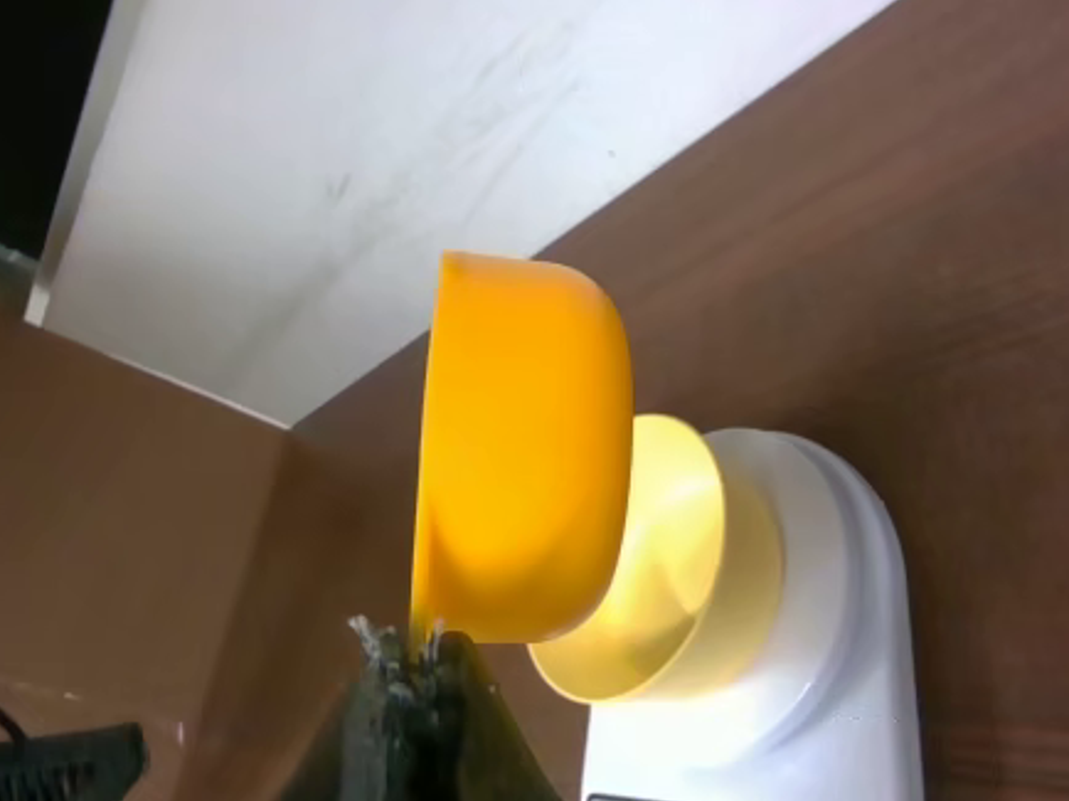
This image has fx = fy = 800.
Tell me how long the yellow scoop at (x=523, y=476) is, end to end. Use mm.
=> around 52 millimeters
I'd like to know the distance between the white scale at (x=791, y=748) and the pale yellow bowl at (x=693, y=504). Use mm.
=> around 103 millimeters
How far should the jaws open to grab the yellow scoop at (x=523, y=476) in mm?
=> around 28 millimeters
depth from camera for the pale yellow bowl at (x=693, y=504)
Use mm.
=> around 353 millimeters
